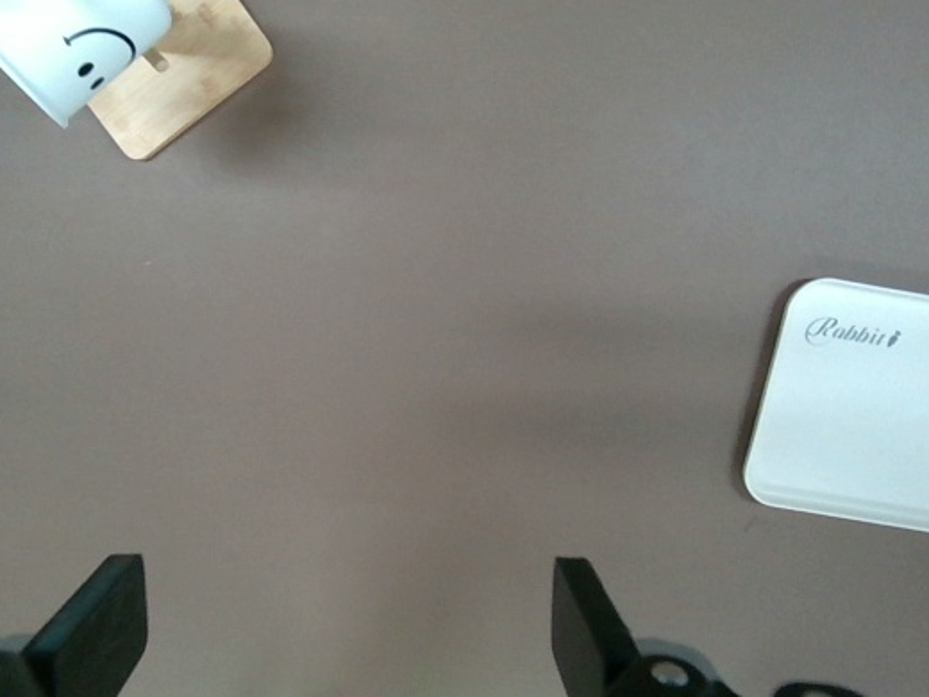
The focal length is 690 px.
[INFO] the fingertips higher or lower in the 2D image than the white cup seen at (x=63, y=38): Lower.
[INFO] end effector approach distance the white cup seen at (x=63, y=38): 17.7 cm.
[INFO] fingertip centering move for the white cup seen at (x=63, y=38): Left by 14.6 cm / up by 18.6 cm.
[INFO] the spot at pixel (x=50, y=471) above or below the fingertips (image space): Above.
